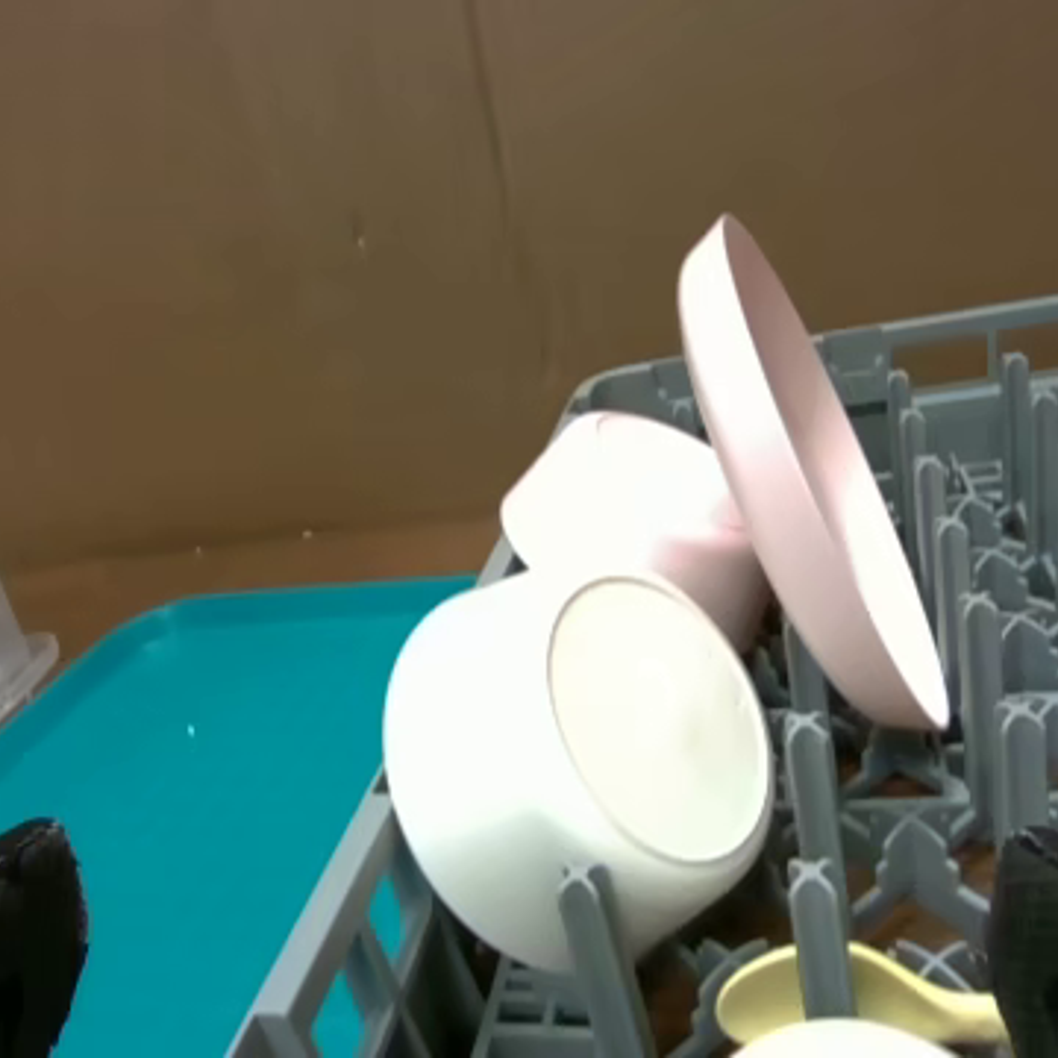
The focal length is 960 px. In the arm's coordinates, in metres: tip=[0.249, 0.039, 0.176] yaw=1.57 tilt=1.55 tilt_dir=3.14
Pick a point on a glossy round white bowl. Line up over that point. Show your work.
Glossy round white bowl: at (586, 768)
Spot straight below the gripper: below the picture
Error right in the picture ~ -0.006 m
Error up in the picture ~ 0.114 m
Picture right, in the arm's axes = (cos(yaw), sin(yaw)) = (cos(1.57), sin(1.57)) = (0.001, 1.000)
Picture up, in the arm's axes = (-sin(yaw), cos(yaw)) = (-1.000, 0.001)
Move = error right * picture right + error up * picture up = -0.006 * (0.001, 1.000) + 0.114 * (-1.000, 0.001) = (-0.114, -0.006) m
New position = tip + move = (0.249, 0.039) + (-0.114, -0.006) = (0.135, 0.033) m
Distance to move = sqrt((-0.114)**2 + (-0.006)**2) = 0.114 m
Lined up to begin with (within 0.02 m)? 0.114 >= 0.02, so no
